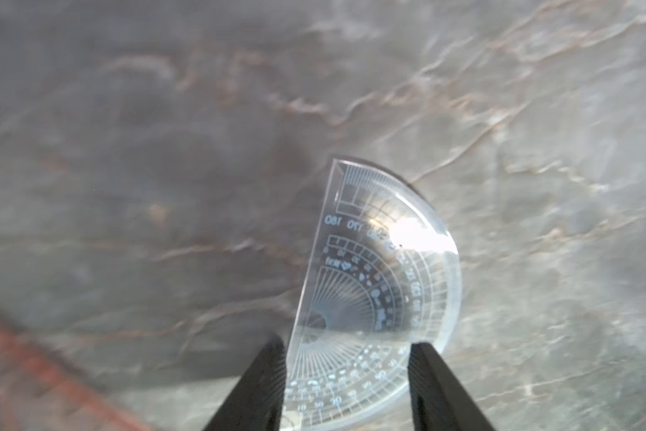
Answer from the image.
in-plane offset from the tool axis to the protractor near x=372, y=288: Right: 0.010 m, then up: 0.019 m.
the protractor near x=372, y=288 distance to camera: 0.095 m.
